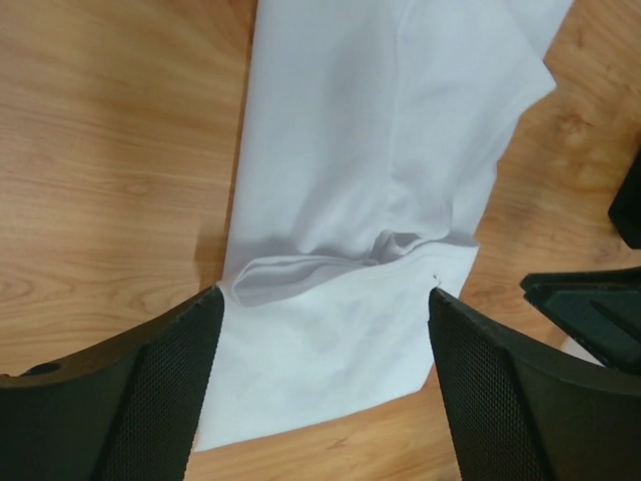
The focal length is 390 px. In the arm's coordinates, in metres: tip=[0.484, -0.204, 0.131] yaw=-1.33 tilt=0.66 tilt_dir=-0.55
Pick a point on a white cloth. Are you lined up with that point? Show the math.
White cloth: at (386, 104)
Spot straight below the gripper: (239, 213)
Gap right in the picture ~ 0.091 m
Gap up in the picture ~ 0.060 m
Picture right, in the arm's axes = (cos(yaw), sin(yaw)) = (cos(-1.33), sin(-1.33)) = (0.238, -0.971)
Picture up, in the arm's axes = (-sin(yaw), cos(yaw)) = (0.971, 0.238)
Move = gap right * picture right + gap up * picture up = 0.091 * (0.238, -0.971) + 0.060 * (0.971, 0.238) = (0.080, -0.074) m
Goal = tip + move = (0.484, -0.204) + (0.080, -0.074) = (0.564, -0.278) m
Distance to move = sqrt(0.080**2 + (-0.074)**2) = 0.109 m
Lined up (within 0.02 m)? 0.109 >= 0.02, so no
